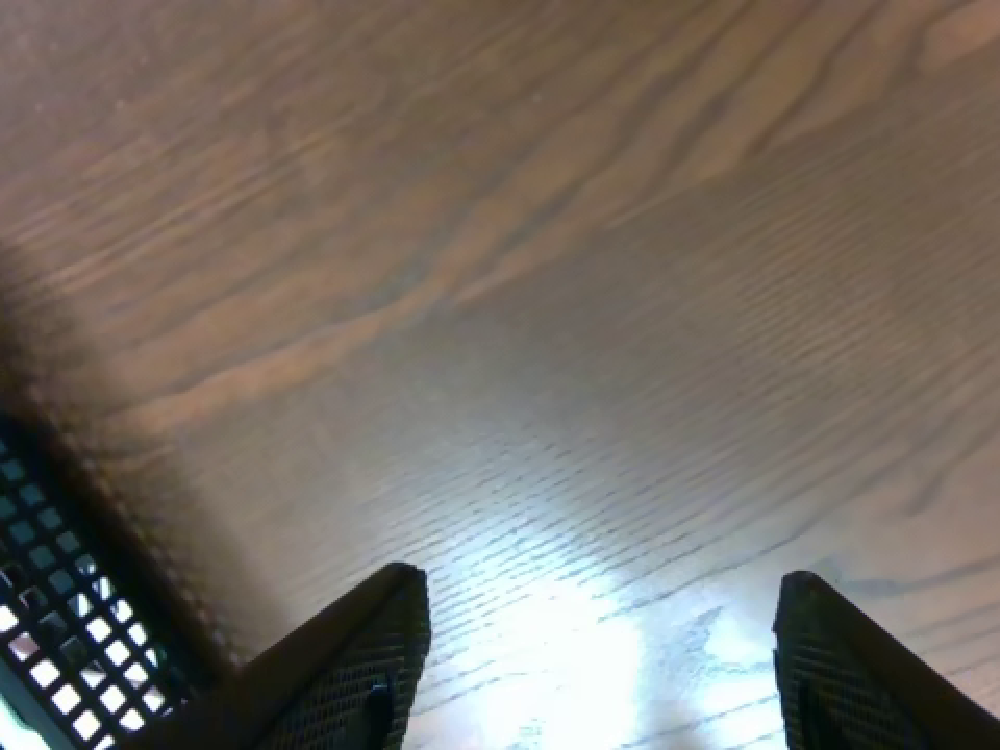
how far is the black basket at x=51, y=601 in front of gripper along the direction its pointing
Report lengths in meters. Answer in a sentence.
The axial distance from the jaws to the black basket at x=51, y=601 is 0.125 meters.
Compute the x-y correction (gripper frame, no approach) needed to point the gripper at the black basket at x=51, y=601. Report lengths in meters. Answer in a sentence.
In the gripper's frame, pointing the fingers straight at the black basket at x=51, y=601 calls for a shift of 0.212 meters left and 0.117 meters down.
